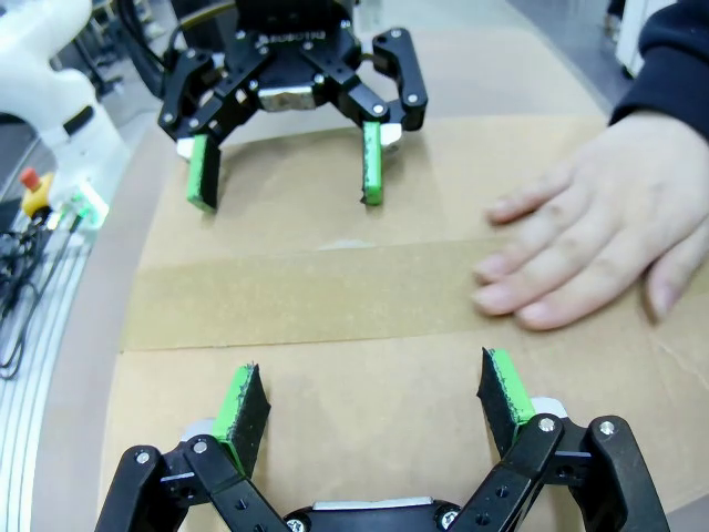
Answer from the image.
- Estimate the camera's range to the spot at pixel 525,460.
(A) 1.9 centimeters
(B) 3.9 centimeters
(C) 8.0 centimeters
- C
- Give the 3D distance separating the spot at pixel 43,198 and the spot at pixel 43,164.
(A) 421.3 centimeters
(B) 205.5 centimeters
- B
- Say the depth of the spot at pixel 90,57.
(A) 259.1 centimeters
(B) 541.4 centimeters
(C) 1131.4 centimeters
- A
